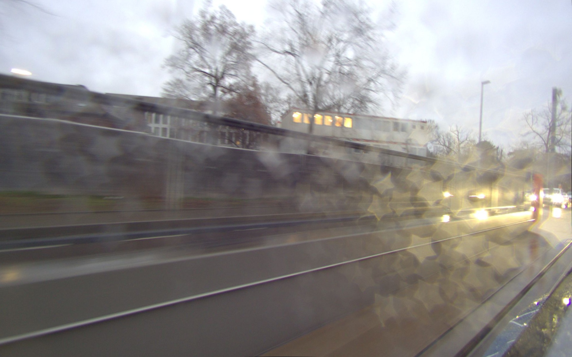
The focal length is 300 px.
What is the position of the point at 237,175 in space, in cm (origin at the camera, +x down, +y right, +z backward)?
(0, -186, -1228)

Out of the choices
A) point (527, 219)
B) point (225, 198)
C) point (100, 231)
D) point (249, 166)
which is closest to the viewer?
point (100, 231)

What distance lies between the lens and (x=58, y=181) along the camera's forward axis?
8479 mm

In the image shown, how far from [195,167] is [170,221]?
4.08 meters

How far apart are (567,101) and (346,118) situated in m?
24.0

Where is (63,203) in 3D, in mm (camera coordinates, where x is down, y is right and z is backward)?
(733, -5781, -7798)

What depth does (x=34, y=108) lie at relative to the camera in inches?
1146

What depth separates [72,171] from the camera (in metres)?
8.69

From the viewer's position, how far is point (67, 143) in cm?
860

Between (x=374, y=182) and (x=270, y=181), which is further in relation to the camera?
(x=374, y=182)

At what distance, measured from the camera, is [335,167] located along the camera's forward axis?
53.1ft

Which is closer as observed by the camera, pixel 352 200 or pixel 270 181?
pixel 270 181

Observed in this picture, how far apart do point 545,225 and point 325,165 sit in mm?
8955

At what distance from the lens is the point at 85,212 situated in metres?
7.59

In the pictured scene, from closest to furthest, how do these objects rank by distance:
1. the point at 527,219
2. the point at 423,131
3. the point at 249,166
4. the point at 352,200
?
the point at 527,219
the point at 249,166
the point at 352,200
the point at 423,131

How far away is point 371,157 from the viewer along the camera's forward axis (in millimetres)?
34333

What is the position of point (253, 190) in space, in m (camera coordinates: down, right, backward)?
(0.67, -1.22, -12.89)

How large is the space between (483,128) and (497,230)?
24006 mm

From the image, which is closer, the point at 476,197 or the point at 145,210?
the point at 476,197

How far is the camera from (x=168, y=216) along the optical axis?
24.9 feet

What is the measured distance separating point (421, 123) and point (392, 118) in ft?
13.0

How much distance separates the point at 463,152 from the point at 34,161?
5689cm

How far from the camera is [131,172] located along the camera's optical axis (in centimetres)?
964
